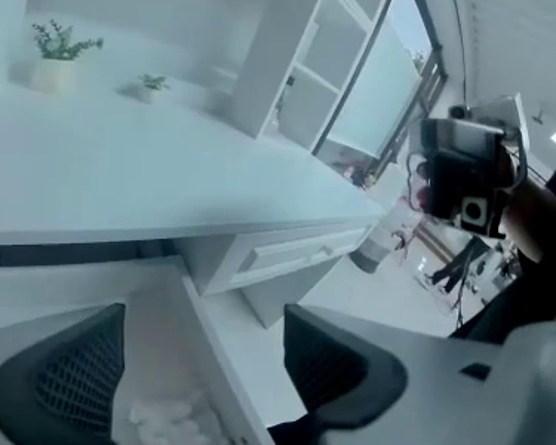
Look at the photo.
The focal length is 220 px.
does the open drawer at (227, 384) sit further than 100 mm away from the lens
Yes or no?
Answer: yes
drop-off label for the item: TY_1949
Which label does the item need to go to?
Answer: Label TY_1949
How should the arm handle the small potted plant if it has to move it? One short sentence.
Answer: Grip it gently by the pot, keep it upright and stay clear of the leaves.
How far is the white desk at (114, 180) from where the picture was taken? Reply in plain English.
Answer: 196 mm.
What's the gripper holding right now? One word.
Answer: Nothing
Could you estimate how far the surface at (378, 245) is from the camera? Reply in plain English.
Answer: Depth: 1873 mm.
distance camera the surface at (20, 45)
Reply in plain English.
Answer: It's roughly 193 mm from the lens.
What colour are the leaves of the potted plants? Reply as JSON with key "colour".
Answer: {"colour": "green"}
